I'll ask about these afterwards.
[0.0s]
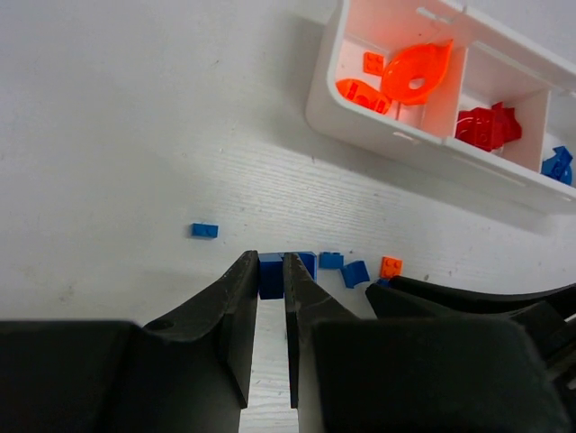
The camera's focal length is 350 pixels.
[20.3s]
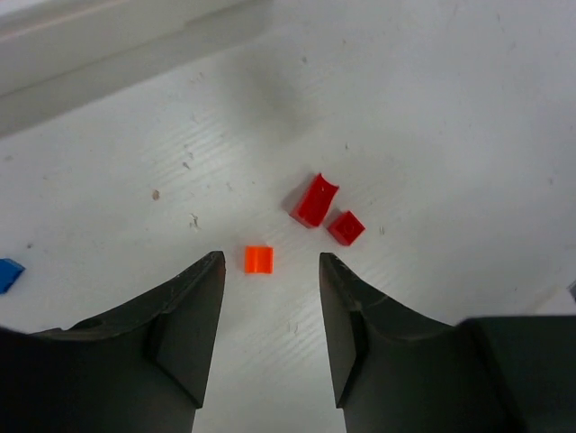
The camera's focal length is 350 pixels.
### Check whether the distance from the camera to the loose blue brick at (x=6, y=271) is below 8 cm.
no

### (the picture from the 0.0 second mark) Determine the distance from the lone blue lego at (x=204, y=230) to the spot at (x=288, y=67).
That's roughly 13.2 cm.

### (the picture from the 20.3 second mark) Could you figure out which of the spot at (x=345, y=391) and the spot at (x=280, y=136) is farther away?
That's the spot at (x=280, y=136).

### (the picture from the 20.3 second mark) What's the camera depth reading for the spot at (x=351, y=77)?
About 23.9 cm.

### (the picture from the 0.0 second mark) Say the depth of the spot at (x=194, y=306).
The camera is 8.9 cm from the spot at (x=194, y=306).

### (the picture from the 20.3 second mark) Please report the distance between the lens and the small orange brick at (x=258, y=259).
Its depth is about 21.0 cm.

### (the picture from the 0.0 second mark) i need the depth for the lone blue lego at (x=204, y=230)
That's 22.0 cm.

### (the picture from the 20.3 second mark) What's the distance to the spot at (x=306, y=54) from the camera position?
That's 23.3 cm.

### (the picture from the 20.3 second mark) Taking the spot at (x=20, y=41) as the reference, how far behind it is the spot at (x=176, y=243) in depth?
About 4.9 cm further away.

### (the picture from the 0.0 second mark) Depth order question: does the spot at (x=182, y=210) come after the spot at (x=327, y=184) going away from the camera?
no

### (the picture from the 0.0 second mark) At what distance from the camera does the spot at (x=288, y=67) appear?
Roughly 25.3 cm from the viewpoint.

